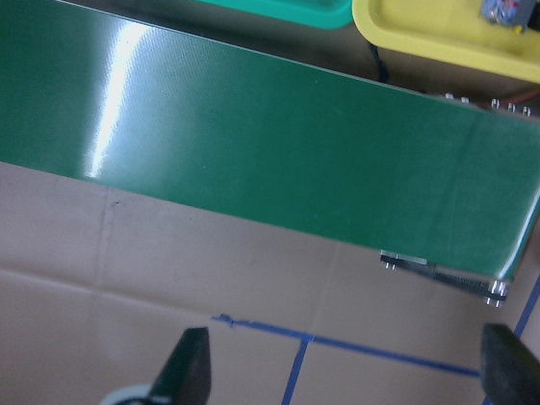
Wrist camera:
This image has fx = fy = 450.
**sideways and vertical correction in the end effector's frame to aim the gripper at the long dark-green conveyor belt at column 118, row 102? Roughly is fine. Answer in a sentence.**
Move the gripper 18cm left and 10cm up.

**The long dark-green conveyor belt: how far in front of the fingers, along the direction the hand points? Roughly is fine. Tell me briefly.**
23cm in the pointing direction.

